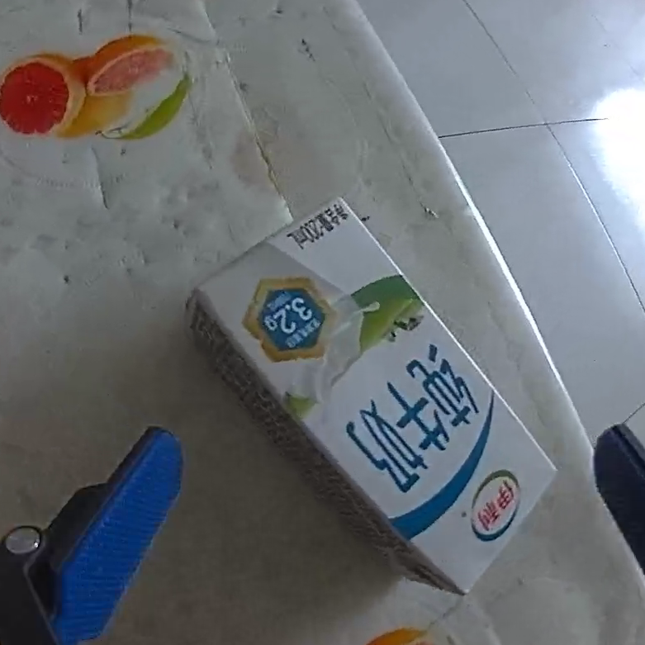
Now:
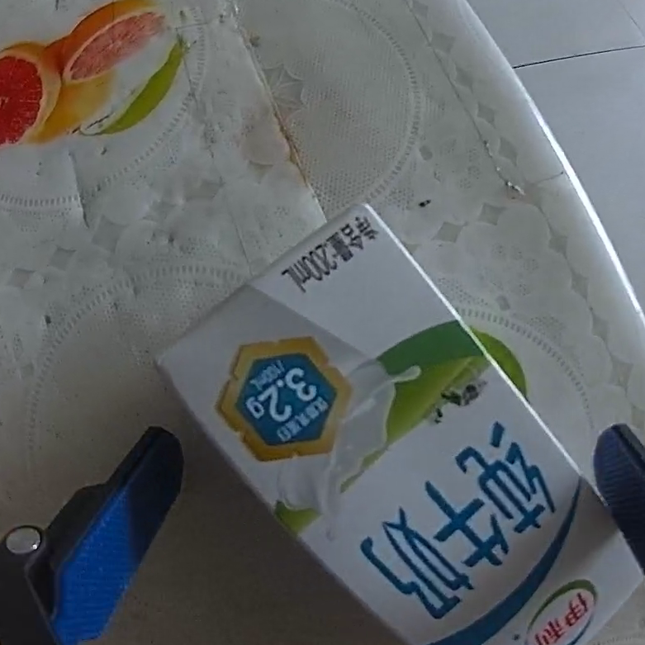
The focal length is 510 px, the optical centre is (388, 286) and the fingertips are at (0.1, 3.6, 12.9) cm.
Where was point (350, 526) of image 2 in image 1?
[338, 412]
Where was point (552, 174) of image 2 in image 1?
[459, 205]
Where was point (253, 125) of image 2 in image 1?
[241, 148]
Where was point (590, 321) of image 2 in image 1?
[489, 312]
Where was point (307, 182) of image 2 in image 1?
[281, 195]
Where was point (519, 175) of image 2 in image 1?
[434, 204]
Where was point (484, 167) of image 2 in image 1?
[409, 196]
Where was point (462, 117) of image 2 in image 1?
[394, 159]
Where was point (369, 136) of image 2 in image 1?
[326, 167]
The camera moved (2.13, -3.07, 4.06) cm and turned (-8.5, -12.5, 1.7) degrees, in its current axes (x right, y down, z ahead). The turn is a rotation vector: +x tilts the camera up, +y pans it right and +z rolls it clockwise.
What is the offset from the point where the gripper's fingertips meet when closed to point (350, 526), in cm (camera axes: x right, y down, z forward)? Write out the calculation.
Match in image 1: (338, 412)
Lens distortion: too large to triangulate
Depth ~ 8.3 cm
Right of the camera ~ -0.7 cm
Down from the camera ~ 4.3 cm
Offset = (right, down, depth) - fingertips = (-0.7, 4.3, 8.3) - (0.1, 3.6, 12.9) = (-0.8, 0.7, -4.6) cm
Is that point where the fingertips would close? maybe
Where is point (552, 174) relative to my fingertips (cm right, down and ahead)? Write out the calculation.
Match in image 1: (459, 205)
Lens distortion: small
Corrected for the turn = (459, 205) rotated by (8.5, 12.5, -1.7) degrees = (579, 113)
Disparity in y = 113 - 174 = -61 px
Pixels from centre = 113 - 286 = -173 px
Depth = (focal length * move down - pixels from centre * move ahead) / disparity = (510 * (-3.07) - (-173) * 4.06) / (-61) = (-1565.7 - (-702.38)) / (-61) = -863.32 / (-61) = 14.2 cm
Right of the camera ~ 4.8 cm
Down from the camera ~ -3.3 cm
Offset = (right, down, depth) - fingertips = (4.8, -3.3, 14.2) - (0.1, 3.6, 12.9) = (4.7, -6.9, 1.3) cm
Is that point where the fingertips would close? no
